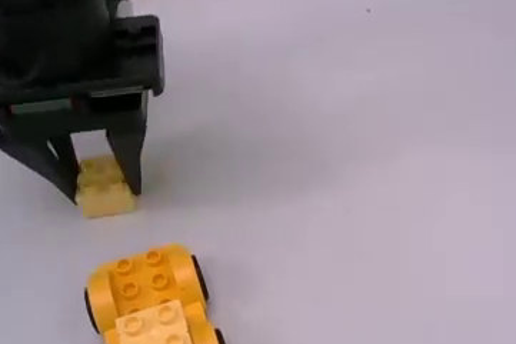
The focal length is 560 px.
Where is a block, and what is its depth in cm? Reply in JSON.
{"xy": [103, 191], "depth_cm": 34.1}
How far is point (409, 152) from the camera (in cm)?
38.2
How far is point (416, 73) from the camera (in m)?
0.43
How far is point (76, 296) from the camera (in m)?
0.32
